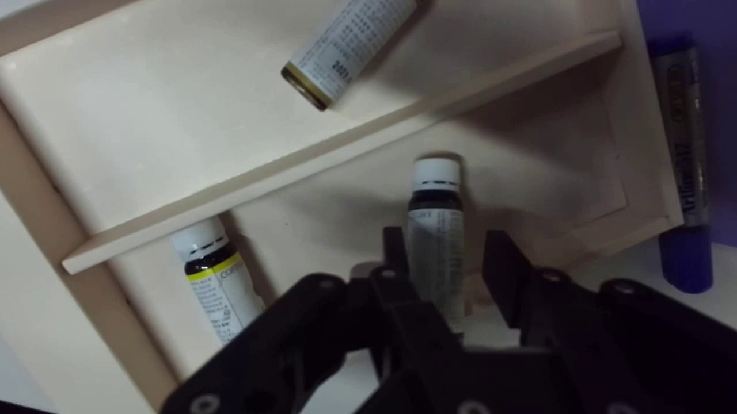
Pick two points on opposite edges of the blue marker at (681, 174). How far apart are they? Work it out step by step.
Physical span ≈ 12.2 cm
Endpoints: (673, 37), (688, 292)
Apparent span = √((688 - 673)² + (292 - 37)²) = 255 px
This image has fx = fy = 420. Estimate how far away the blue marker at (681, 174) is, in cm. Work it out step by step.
Distance from the camera = focal length × physical span / apparent span = 420 × 12.2 / 255 = 20.1 cm
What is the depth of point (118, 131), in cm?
18.0
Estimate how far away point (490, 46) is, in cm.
18.5
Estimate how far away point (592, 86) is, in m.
0.19
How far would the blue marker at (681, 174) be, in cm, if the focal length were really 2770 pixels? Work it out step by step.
Distance from the camera = focal length × physical span / apparent span = 2770 × 12.2 / 255 = 132.5 cm
